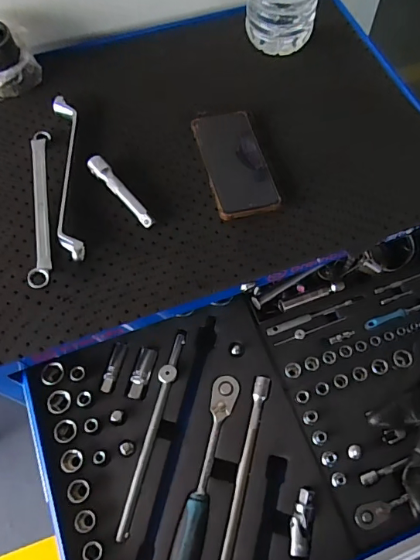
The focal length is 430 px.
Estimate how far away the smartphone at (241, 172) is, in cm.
57.8
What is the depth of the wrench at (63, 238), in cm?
55.5
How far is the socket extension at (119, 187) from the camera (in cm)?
54.8
